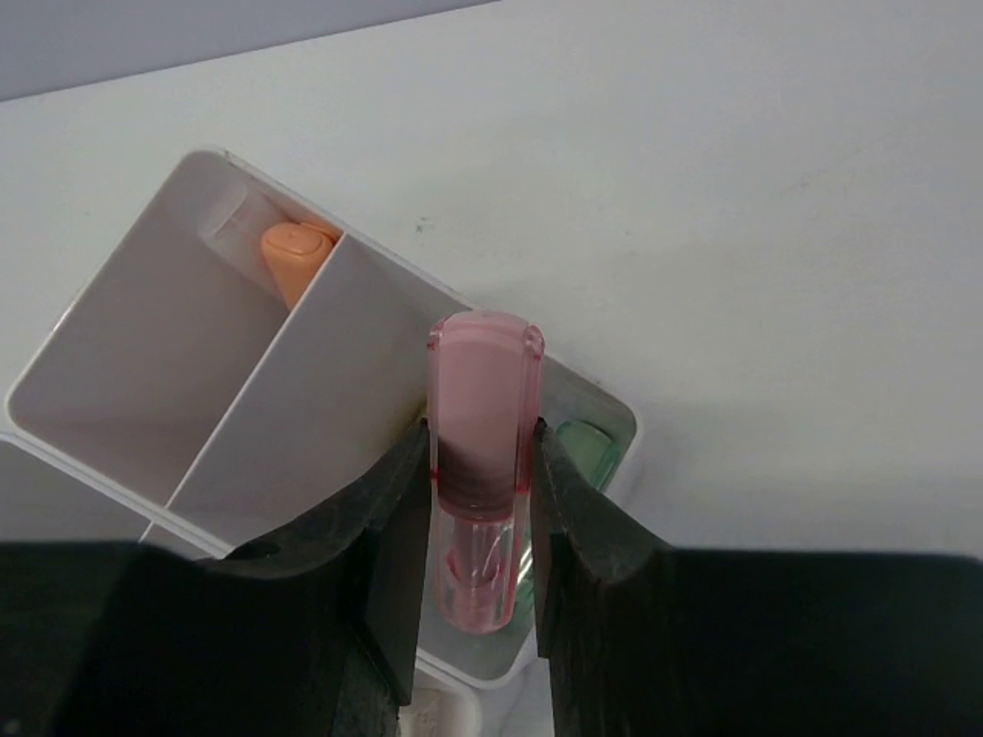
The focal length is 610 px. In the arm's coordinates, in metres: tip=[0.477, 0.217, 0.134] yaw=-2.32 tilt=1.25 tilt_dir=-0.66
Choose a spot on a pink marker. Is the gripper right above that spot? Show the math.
Pink marker: at (486, 353)
Going straight down, the gripper lands at: (481, 441)
Gap right in the image: about 0.008 m
Gap up in the image: about 0.014 m
Image right, in the arm's axes = (cos(yaw), sin(yaw)) = (cos(-2.32), sin(-2.32)) = (-0.681, -0.732)
Image up, in the arm's axes = (-sin(yaw), cos(yaw)) = (0.732, -0.681)
Move = gap right * image right + gap up * image up = 0.008 * (-0.681, -0.732) + 0.014 * (0.732, -0.681) = (0.005, -0.015) m
Target = tip + move = (0.477, 0.217) + (0.005, -0.015) = (0.482, 0.202) m
Distance to move = sqrt(0.005^2 + (-0.015)^2) = 0.016 m
Lined up (within 0.02 m)? 0.016 < 0.02, so yes
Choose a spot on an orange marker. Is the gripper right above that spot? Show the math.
Orange marker: at (295, 249)
Going straight down, the gripper lands at: (481, 441)
Gap right in the image: about -0.057 m
Gap up in the image: about 0.060 m
Image right, in the arm's axes = (cos(yaw), sin(yaw)) = (cos(-2.32), sin(-2.32)) = (-0.681, -0.732)
Image up, in the arm's axes = (-sin(yaw), cos(yaw)) = (0.732, -0.681)
Move = gap right * image right + gap up * image up = -0.057 * (-0.681, -0.732) + 0.060 * (0.732, -0.681) = (0.083, 0.001) m
Target = tip + move = (0.477, 0.217) + (0.083, 0.001) = (0.560, 0.218) m
Distance to move = sqrt(0.083^2 + 0.001^2) = 0.083 m
Lined up (within 0.02 m)? 0.083 >= 0.02, so no
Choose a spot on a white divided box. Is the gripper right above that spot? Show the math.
White divided box: at (195, 410)
Going straight down, the gripper lands at: (481, 441)
Gap right in the image: about -0.110 m
Gap up in the image: about 0.022 m
Image right, in the arm's axes = (cos(yaw), sin(yaw)) = (cos(-2.32), sin(-2.32)) = (-0.681, -0.732)
Image up, in the arm's axes = (-sin(yaw), cos(yaw)) = (0.732, -0.681)
Move = gap right * image right + gap up * image up = -0.110 * (-0.681, -0.732) + 0.022 * (0.732, -0.681) = (0.091, 0.066) m
Target = tip + move = (0.477, 0.217) + (0.091, 0.066) = (0.568, 0.283) m
Distance to move = sqrt(0.091^2 + 0.066^2) = 0.112 m
Lined up (within 0.02 m)? 0.112 >= 0.02, so no
